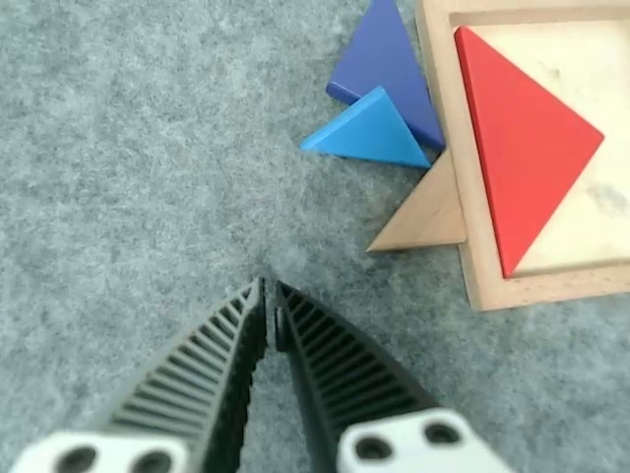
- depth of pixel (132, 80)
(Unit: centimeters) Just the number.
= 15.5
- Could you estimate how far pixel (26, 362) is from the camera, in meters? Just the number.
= 0.135
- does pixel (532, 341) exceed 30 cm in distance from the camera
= No.
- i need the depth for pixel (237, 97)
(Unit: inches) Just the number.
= 6.2
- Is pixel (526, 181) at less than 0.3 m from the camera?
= Yes.
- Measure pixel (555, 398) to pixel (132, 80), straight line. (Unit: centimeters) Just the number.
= 17.7
